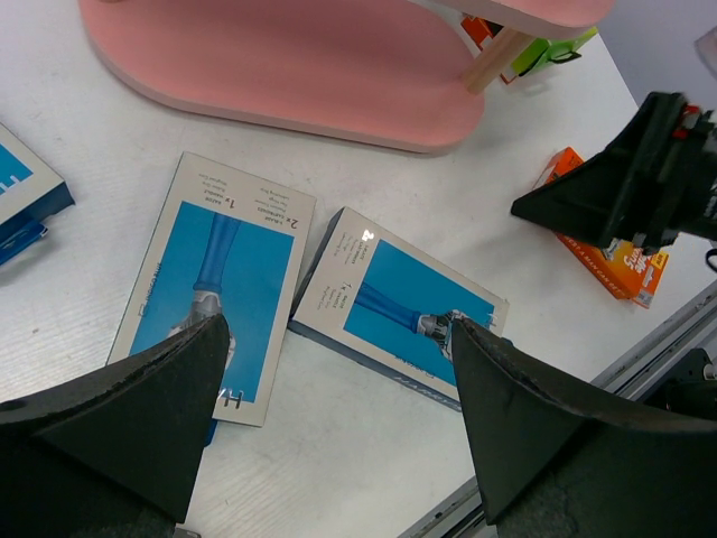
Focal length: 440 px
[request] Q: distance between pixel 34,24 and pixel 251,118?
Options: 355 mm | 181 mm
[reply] 181 mm
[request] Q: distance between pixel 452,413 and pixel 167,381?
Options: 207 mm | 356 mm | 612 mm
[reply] 356 mm
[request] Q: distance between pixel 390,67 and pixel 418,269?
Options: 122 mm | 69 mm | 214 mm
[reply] 214 mm
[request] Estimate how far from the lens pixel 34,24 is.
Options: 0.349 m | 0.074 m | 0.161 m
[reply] 0.349 m
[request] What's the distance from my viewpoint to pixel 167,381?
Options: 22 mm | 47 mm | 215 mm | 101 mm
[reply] 101 mm
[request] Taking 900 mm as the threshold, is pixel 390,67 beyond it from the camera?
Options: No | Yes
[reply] No
